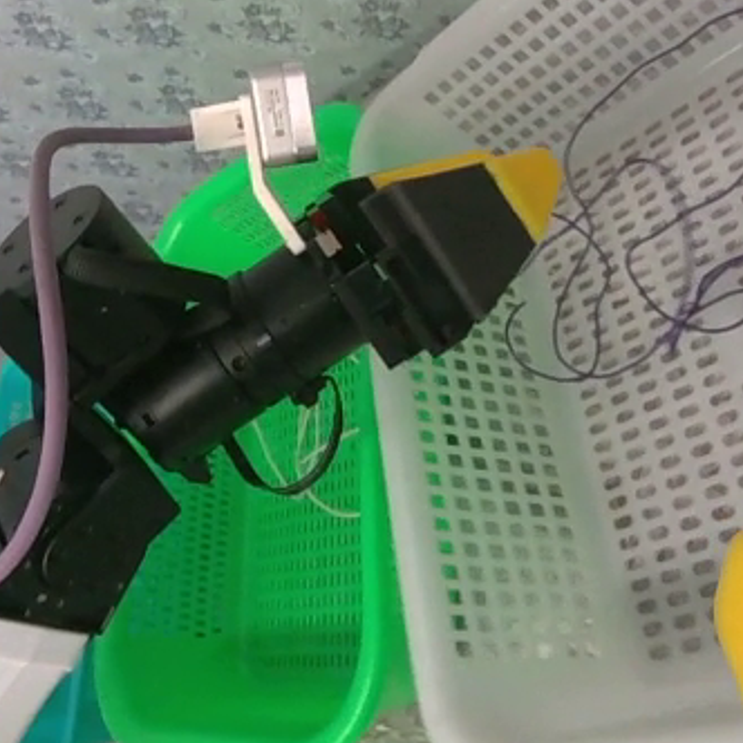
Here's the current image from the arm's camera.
By how much, and which way, is the white basket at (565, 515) off to the side of the gripper? Tell me briefly.
5.4 inches to the right, more or less.
What's the approach distance from the fingertips to the white basket? Tell me briefly.
About 10.5 inches along the axis.
